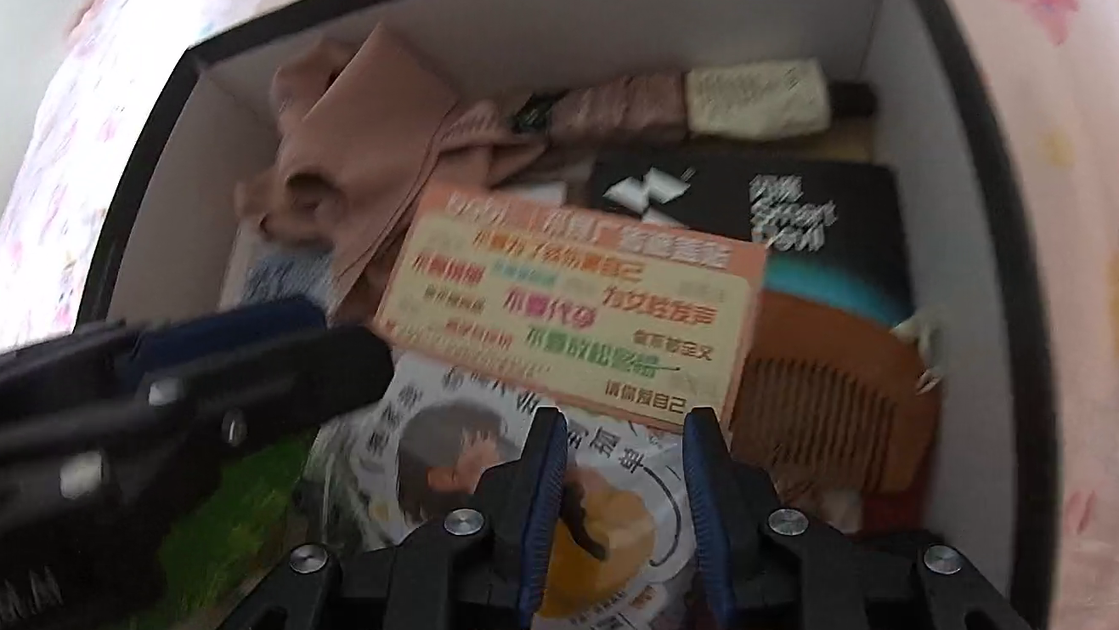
On a centred gripper, which side is a bumper pad against the wooden comb least needed, left or right?
Answer:
Left
If the gripper drifted off the wooden comb and ended up over the orange printed card at (622,316), which way did it drift, left or right?
Answer:
Left
